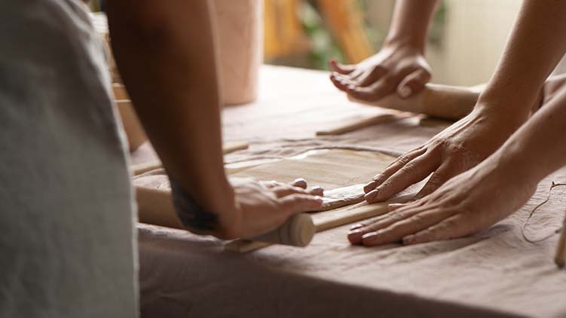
[request] Report the depth value at the small wooden rolling pin at <166, 217>. (Unit: feet)
[reply] about 4.5 feet
